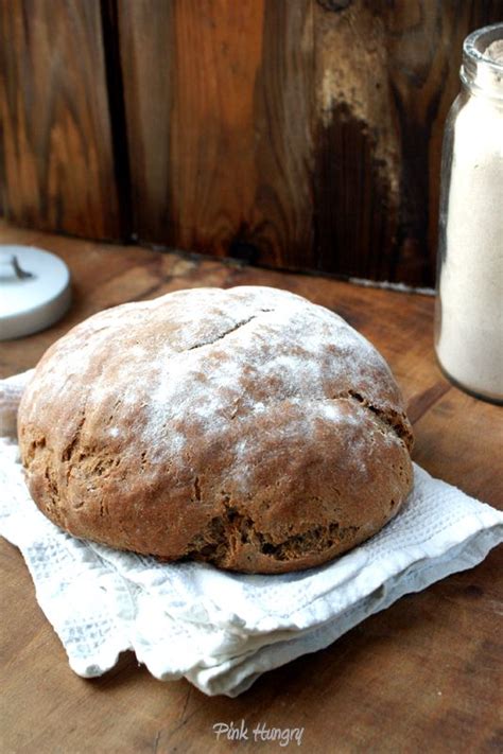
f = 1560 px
**How long is the round bread loaf in actual size in millimetres? A rough figure will do.**
215

**What's the distance from my viewpoint to the round bread loaf in millimetres? A rough figure will do.**
838

